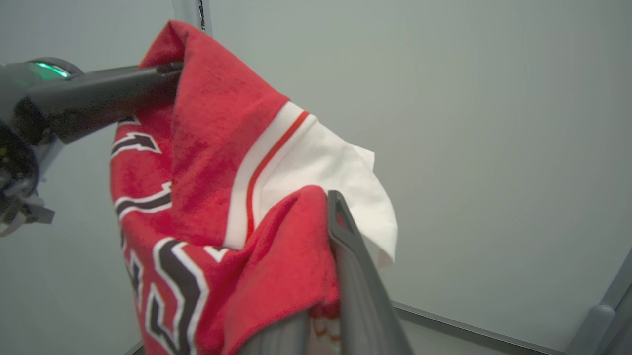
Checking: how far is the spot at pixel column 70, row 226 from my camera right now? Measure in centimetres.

41.5 cm

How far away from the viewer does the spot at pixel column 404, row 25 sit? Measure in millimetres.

448 mm

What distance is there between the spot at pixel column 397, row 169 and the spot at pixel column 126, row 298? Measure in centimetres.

67.0 cm

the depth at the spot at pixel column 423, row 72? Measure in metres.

0.464 m

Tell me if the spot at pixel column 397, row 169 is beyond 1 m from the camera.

No

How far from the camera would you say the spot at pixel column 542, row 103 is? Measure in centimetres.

40.4 cm

